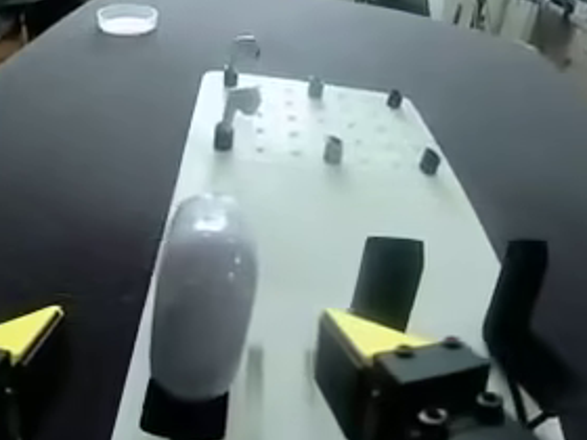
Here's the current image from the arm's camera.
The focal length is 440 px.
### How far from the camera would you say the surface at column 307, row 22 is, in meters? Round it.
0.48 meters

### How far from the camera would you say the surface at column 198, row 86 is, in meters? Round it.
0.29 meters

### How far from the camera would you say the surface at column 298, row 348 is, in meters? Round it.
0.15 meters

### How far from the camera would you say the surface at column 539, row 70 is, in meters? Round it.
0.54 meters

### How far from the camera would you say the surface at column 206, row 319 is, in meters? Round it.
0.10 meters

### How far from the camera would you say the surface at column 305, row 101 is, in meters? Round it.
0.29 meters

